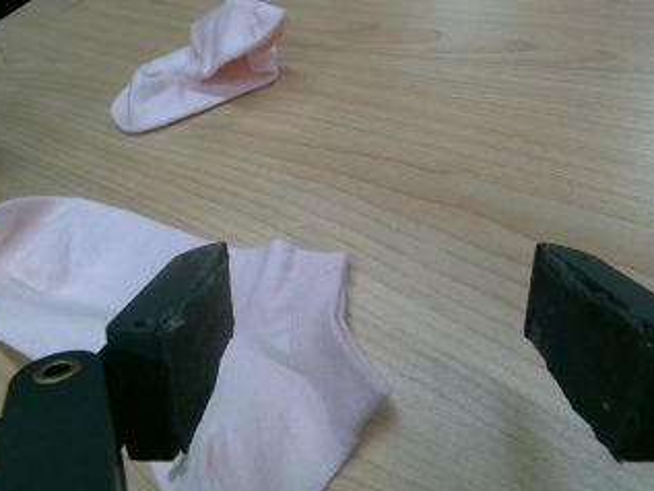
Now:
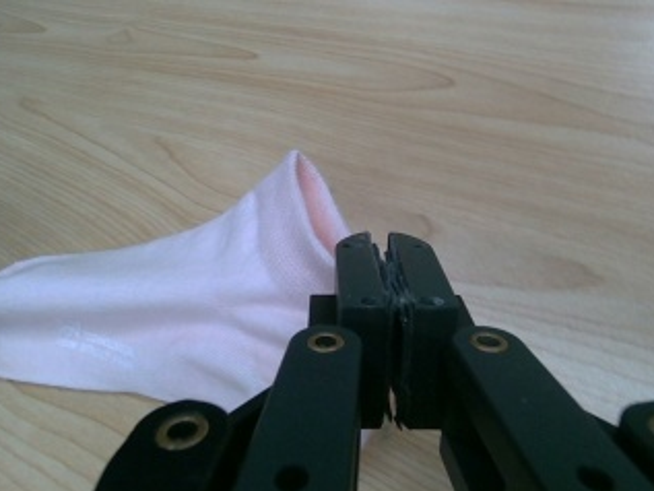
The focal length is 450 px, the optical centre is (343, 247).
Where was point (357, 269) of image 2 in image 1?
on the gripper
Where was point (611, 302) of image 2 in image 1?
[542, 54]
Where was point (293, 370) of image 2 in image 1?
on the gripper
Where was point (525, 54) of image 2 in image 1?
out of view
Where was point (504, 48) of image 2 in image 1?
out of view
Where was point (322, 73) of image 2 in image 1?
out of view
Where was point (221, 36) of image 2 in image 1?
out of view
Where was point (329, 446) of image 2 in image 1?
on the gripper
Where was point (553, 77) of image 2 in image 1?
out of view
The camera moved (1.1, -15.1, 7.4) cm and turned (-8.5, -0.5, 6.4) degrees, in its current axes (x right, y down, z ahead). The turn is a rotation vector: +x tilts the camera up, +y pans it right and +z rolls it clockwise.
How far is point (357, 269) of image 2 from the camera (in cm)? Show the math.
Match in image 1: it moves with the camera, so can't triangulate
Depth ≈ 8.9 cm
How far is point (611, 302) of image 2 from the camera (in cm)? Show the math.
Match in image 1: (542, 54)
Lens distortion: small
Without the rotation = (542, 54) rotated by (8.5, 0.5, -6.4) degrees = (535, -56)
Parallax in y = -56 - 302 = -358 px
Pixels from centre = -56 - 247 = -303 px
Depth = (focal length × move down - pixels from centre × move ahead) / parallax = (450 × (-15.1) - (-303) × 7.4) / (-358) = (-6795 - (-2242.2)) / (-358) = -4552.8 / (-358) = 12.7 cm
